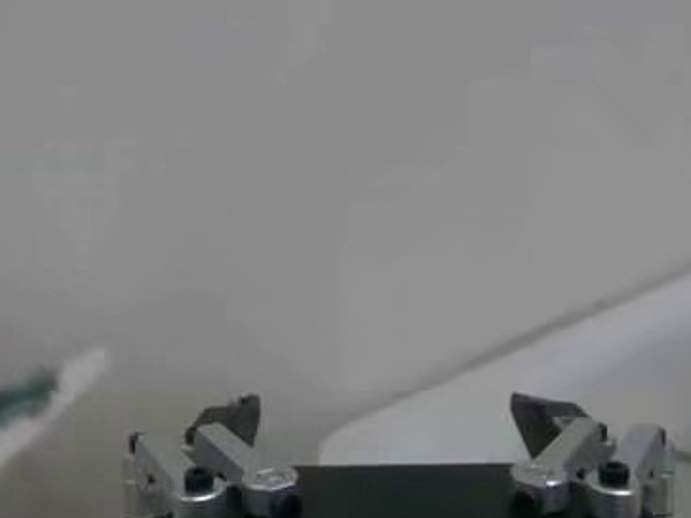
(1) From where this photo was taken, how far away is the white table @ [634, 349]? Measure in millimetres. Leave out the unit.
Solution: 530
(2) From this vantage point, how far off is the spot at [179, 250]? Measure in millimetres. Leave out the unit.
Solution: 638
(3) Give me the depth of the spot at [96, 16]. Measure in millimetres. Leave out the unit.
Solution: 581
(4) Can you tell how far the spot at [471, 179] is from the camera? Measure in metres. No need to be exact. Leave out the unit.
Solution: 0.60
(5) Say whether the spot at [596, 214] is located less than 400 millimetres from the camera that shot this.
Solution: no
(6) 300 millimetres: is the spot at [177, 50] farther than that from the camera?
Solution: yes
